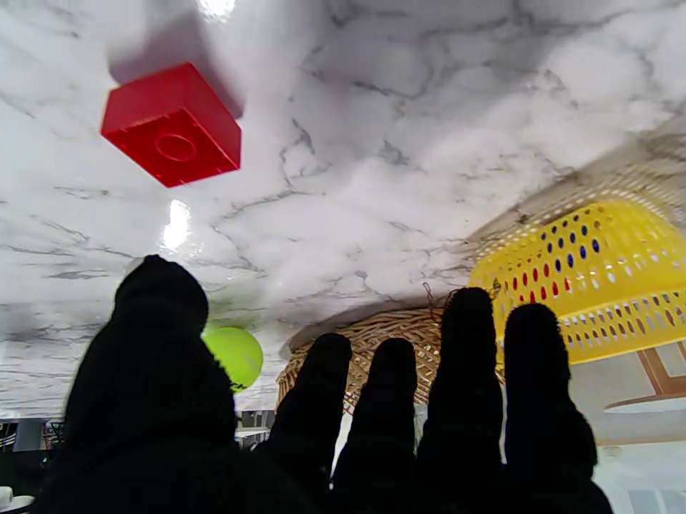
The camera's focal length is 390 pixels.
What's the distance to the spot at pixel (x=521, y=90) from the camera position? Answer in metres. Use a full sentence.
The z-distance from the camera to the spot at pixel (x=521, y=90) is 0.151 m.
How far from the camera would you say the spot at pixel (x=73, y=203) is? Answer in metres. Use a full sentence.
The camera is separated from the spot at pixel (x=73, y=203) by 0.198 m.
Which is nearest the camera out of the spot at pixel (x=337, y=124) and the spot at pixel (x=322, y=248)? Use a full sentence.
Out of the spot at pixel (x=337, y=124) and the spot at pixel (x=322, y=248), closest to the camera is the spot at pixel (x=337, y=124).
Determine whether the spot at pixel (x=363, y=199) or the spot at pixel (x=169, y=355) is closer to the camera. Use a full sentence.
Weighing the spot at pixel (x=363, y=199) against the spot at pixel (x=169, y=355) for camera distance, the nearer is the spot at pixel (x=169, y=355).
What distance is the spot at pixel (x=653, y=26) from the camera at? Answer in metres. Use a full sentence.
Seen from the camera, the spot at pixel (x=653, y=26) lies at a depth of 0.129 m.
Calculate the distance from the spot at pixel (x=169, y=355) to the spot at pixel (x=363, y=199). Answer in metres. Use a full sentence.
The 3D distance between the spot at pixel (x=169, y=355) and the spot at pixel (x=363, y=199) comes to 0.156 m.
